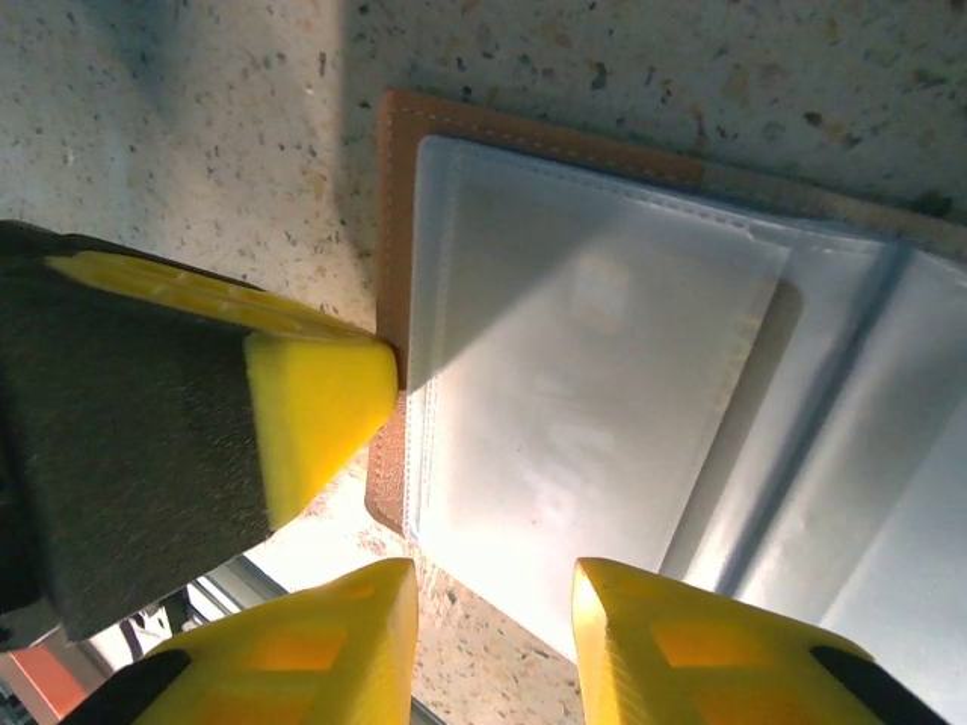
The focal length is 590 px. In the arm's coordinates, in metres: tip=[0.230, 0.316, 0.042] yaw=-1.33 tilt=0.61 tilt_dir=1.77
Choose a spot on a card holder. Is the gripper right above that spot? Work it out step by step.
Card holder: at (603, 348)
Going straight down, the gripper lands at: (565, 510)
Offset right in the picture ≈ 0.005 m
Offset up in the picture ≈ 0.034 m
Picture right, in the arm's axes = (cos(yaw), sin(yaw)) = (cos(-1.33), sin(-1.33)) = (0.238, -0.971)
Picture up, in the arm's axes = (-sin(yaw), cos(yaw)) = (0.971, 0.238)
Move = offset right × picture right + offset up × picture up = 0.005 × (0.238, -0.971) + 0.034 × (0.971, 0.238) = (0.034, 0.003) m
Target = tip + move = (0.230, 0.316) + (0.034, 0.003) = (0.264, 0.319) m
Length of the move = √(0.034² + 0.003²) = 0.034 m
Lined up (within 0.02 m)? 0.034 ≥ 0.02, so no
